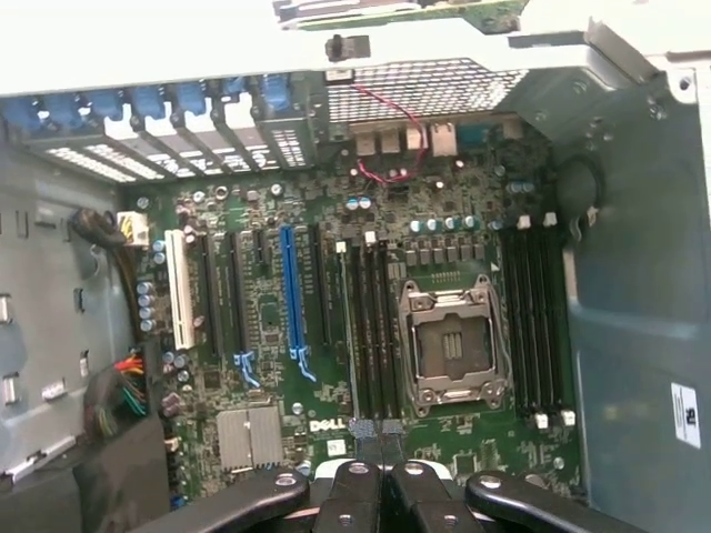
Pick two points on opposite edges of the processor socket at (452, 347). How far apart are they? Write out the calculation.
Actual size ≈ 8.4 cm
Edges: (447, 291), (457, 401)
Size in pixels = √((457 - 447)² + (401 - 291)²) = 110 px
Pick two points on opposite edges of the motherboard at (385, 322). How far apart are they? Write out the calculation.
Actual size ≈ 30.9 cm
Edges: (162, 342), (564, 307)
Size in pixels = √((564 - 162)² + (342 - 307)²) = 404 px
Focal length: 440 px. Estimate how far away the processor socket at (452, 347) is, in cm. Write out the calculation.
Depth = focal length · actual size / size in pixels = 440 · 8.4 / 110 = 33.6 cm
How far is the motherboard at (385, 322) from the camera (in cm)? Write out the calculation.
Depth = focal length · actual size / size in pixels = 440 · 30.9 / 404 = 33.7 cm
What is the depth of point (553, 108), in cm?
25.5
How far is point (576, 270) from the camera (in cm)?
32.9
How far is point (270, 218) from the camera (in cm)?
33.0
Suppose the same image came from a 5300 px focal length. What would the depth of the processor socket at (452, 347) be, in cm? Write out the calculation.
Depth = focal length · actual size / size in pixels = 5300 · 8.4 / 110 = 404.7 cm
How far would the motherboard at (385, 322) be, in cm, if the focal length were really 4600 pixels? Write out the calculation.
Depth = focal length · actual size / size in pixels = 4600 · 30.9 / 404 = 351.8 cm
